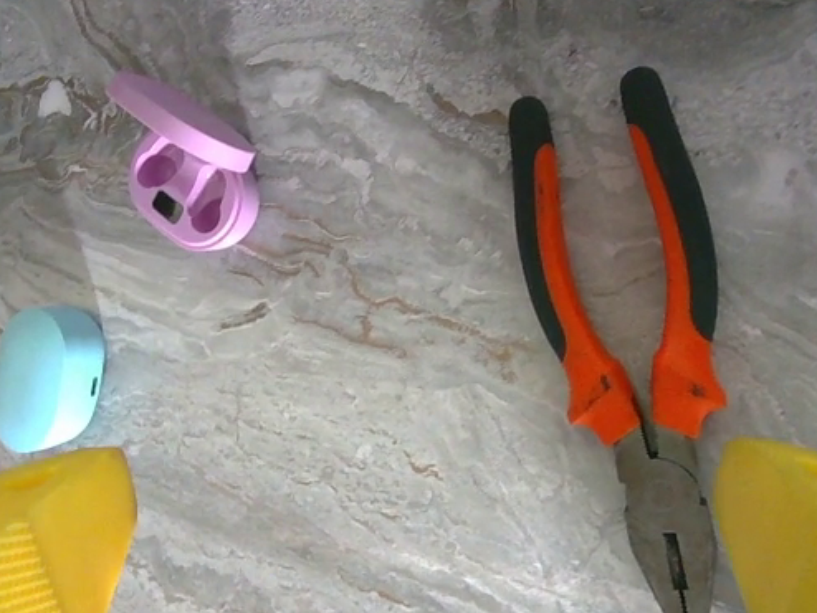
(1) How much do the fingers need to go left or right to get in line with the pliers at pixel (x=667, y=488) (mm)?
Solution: About 69 mm to the right, I think.
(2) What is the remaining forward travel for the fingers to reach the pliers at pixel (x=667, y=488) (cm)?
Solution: Around 6.1 cm to go.
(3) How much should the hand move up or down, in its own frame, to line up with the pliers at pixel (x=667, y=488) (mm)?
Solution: The gripper should go 69 mm down.
